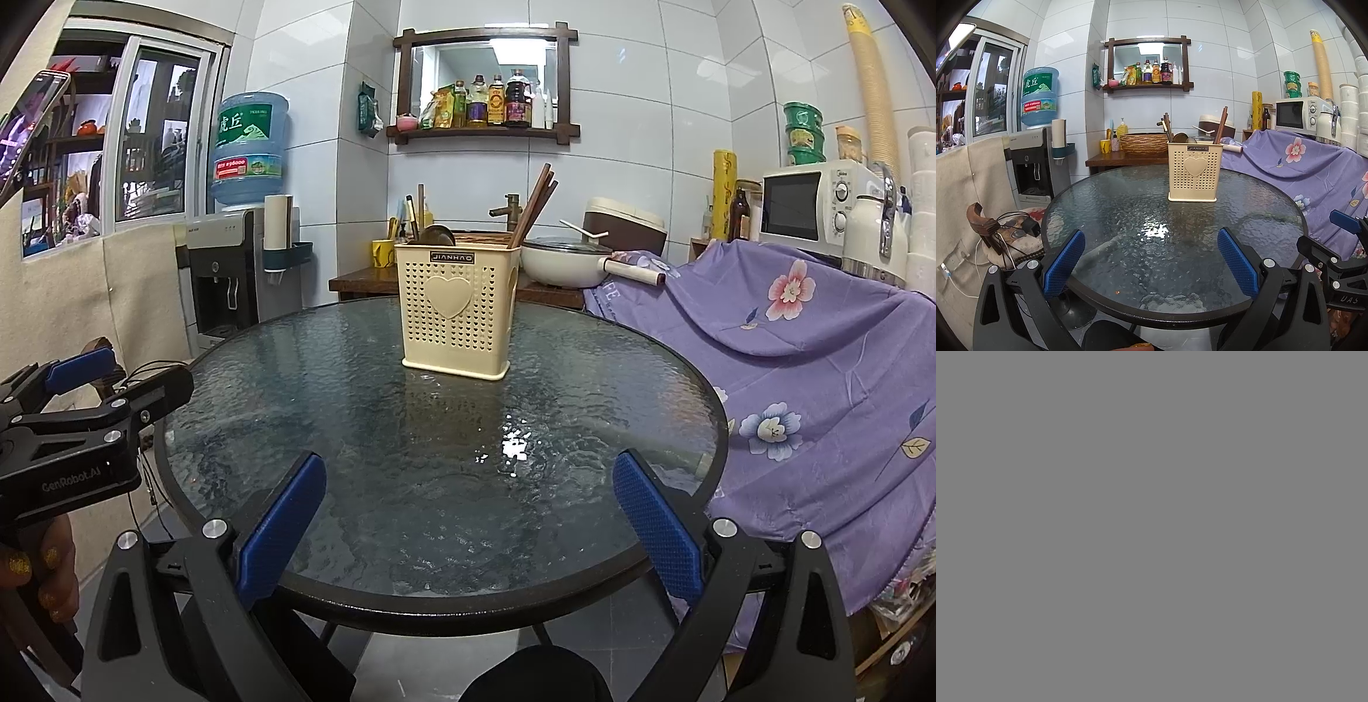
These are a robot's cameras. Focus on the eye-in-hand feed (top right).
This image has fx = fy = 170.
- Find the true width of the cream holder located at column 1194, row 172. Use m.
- About 0.130 metres
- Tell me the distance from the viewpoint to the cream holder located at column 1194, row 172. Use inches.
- About 16.1 inches
